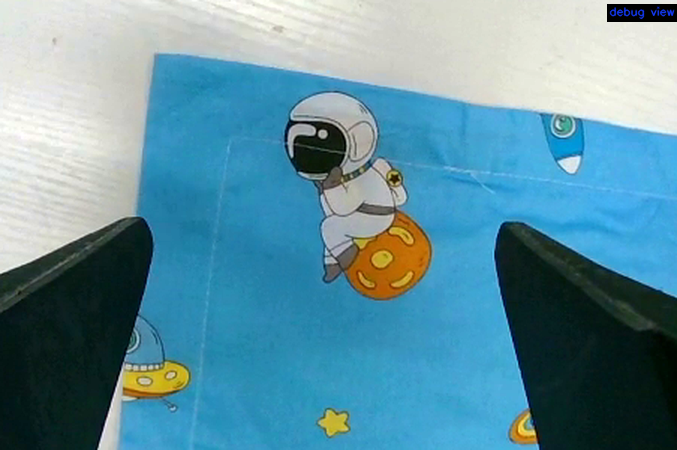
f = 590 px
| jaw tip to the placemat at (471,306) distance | 0.12m |
